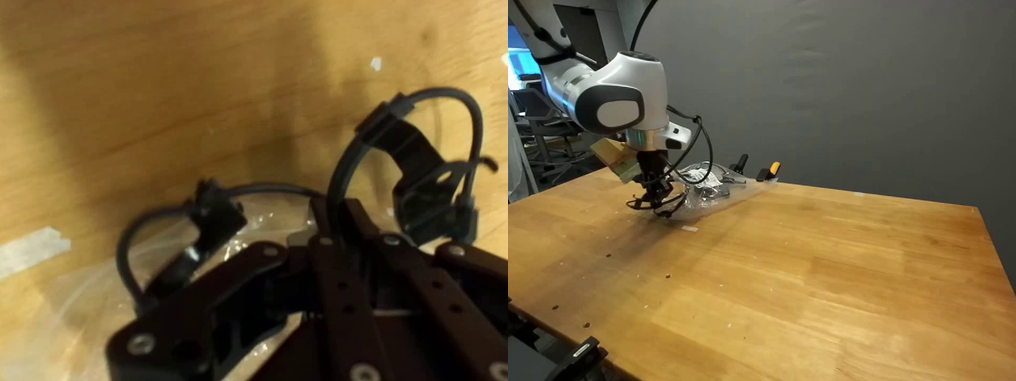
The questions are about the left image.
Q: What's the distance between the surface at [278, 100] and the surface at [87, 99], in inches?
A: 3.3 inches.
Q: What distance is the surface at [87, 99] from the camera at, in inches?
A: 6.4 inches.
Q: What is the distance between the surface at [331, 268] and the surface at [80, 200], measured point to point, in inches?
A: 4.8 inches.
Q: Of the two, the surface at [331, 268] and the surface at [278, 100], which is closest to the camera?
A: The surface at [331, 268].
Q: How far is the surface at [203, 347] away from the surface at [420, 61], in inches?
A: 6.9 inches.
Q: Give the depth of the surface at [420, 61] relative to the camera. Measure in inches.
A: 7.6 inches.
